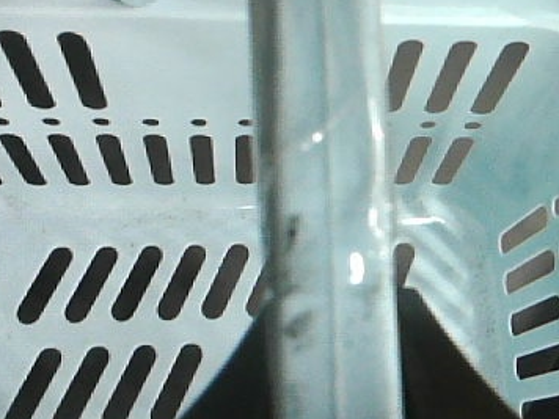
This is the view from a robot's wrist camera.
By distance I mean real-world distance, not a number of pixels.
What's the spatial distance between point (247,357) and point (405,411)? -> 1.9 centimetres
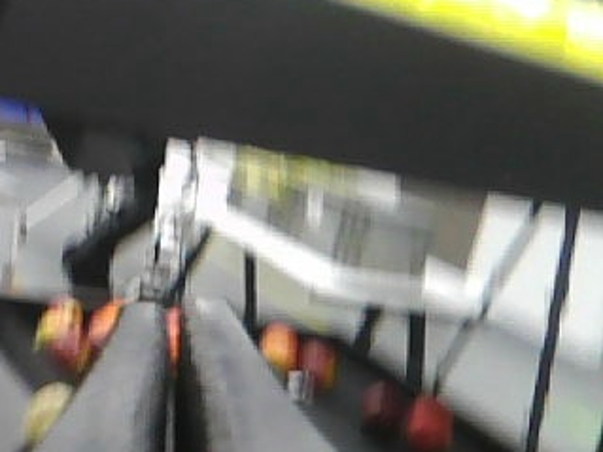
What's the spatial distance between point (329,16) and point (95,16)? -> 11.9 centimetres
